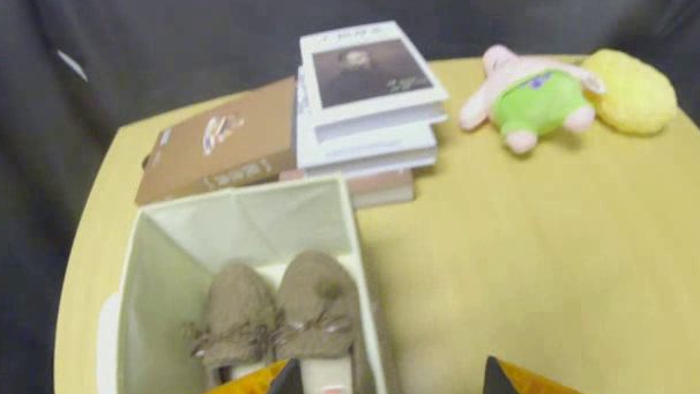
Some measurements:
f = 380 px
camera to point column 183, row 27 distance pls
72.3 centimeters

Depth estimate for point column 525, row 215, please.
44.4 centimeters

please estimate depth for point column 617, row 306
32.8 centimeters

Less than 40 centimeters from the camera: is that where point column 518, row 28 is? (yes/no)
no

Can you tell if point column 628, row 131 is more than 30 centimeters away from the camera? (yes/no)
yes

